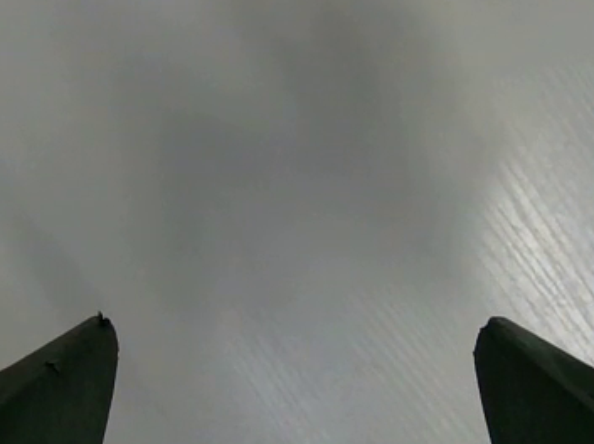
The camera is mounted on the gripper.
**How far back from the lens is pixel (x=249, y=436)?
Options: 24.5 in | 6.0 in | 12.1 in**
12.1 in

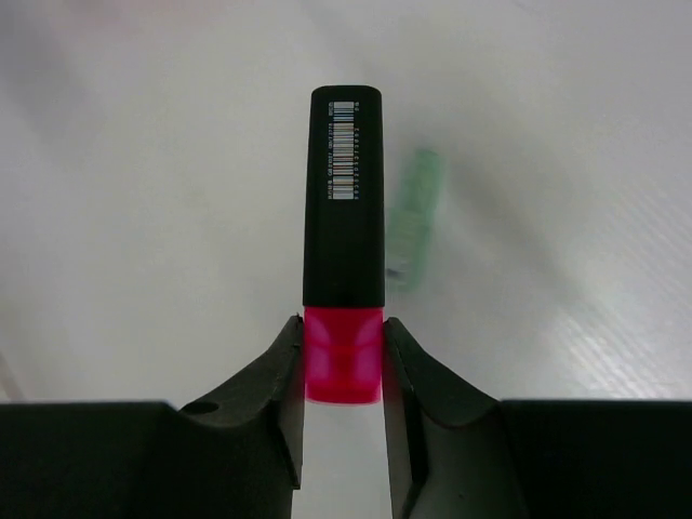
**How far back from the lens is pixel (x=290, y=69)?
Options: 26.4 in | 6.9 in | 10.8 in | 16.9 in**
10.8 in

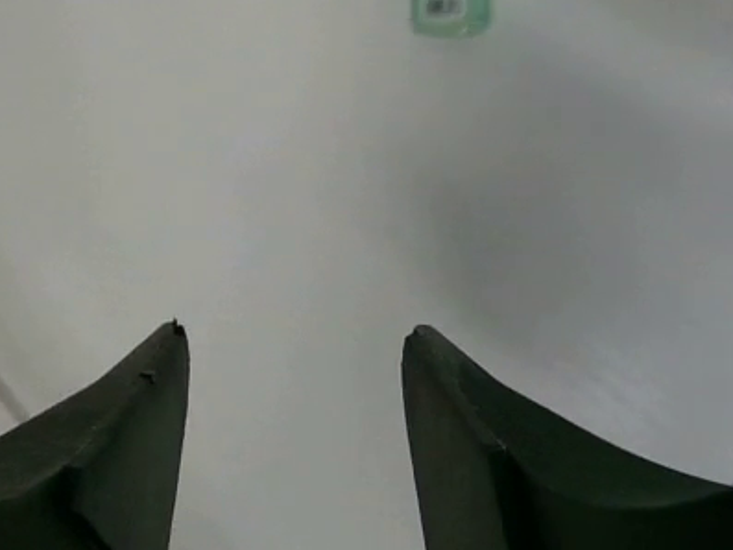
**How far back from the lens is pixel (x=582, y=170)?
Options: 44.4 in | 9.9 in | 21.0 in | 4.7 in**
9.9 in

